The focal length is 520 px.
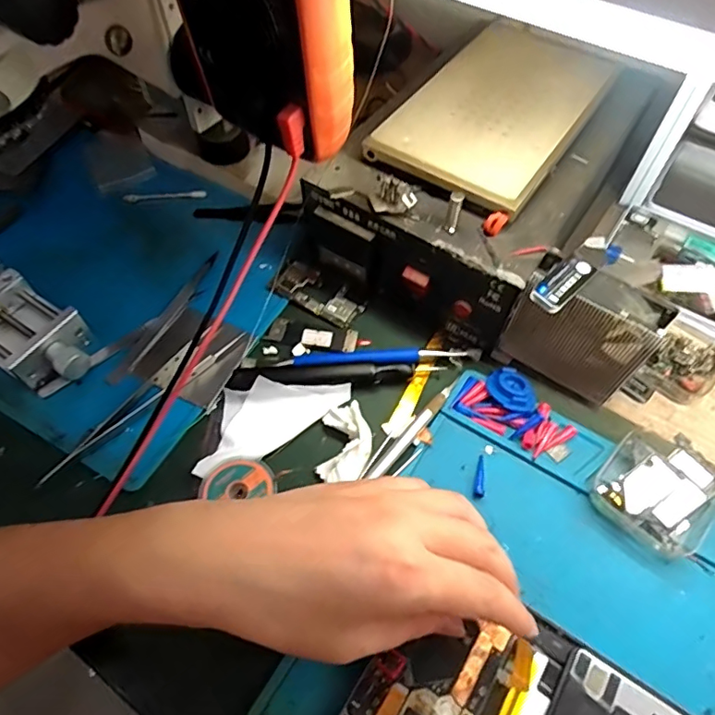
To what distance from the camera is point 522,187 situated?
0.33 m

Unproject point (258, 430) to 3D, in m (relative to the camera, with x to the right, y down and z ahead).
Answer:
(-0.066, 0.049, 0.347)

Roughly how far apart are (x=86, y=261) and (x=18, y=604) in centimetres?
29.5

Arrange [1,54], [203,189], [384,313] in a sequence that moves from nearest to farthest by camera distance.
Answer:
[1,54]
[384,313]
[203,189]

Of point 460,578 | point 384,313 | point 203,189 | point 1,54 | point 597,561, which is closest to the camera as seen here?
point 460,578

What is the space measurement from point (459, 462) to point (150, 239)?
1.034 ft

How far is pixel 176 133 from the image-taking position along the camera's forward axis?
0.54m

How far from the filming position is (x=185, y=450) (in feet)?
1.15

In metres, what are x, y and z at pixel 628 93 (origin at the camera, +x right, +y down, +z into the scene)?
(0.207, -0.201, 0.397)

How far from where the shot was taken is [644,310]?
30.1cm

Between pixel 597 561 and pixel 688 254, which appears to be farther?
pixel 688 254

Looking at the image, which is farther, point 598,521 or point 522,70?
point 522,70

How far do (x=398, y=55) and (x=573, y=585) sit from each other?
0.51 metres

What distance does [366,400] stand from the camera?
0.36m

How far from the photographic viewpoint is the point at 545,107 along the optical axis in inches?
14.20

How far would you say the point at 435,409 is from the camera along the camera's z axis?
0.35 meters

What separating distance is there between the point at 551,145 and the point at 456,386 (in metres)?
0.17

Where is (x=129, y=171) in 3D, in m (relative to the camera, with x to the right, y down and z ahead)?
(-0.210, -0.172, 0.479)

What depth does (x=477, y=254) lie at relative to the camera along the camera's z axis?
1.039 feet

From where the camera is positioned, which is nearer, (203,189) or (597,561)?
(597,561)

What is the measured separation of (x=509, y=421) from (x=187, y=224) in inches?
12.30

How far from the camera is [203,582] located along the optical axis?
21.1 centimetres

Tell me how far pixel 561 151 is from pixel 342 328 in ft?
0.63
